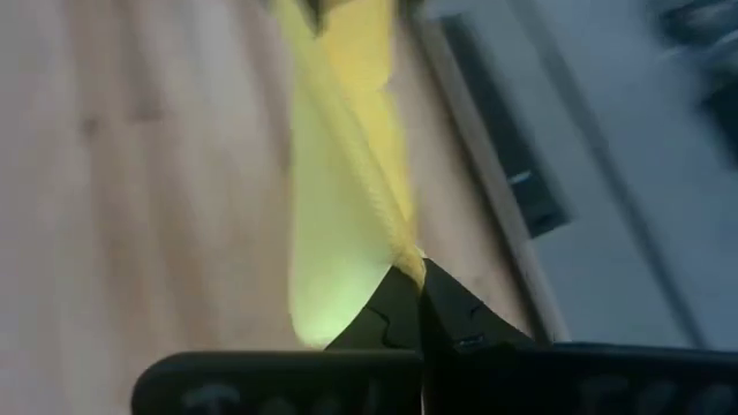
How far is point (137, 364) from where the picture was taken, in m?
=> 0.322 meters
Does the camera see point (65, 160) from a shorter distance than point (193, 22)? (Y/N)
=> Y
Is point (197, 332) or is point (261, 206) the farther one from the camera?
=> Point (261, 206)
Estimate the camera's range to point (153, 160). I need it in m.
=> 0.378 meters
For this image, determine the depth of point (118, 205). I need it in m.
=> 0.355 meters
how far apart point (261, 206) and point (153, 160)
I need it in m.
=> 0.116 meters
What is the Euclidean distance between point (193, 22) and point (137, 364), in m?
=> 0.376 meters
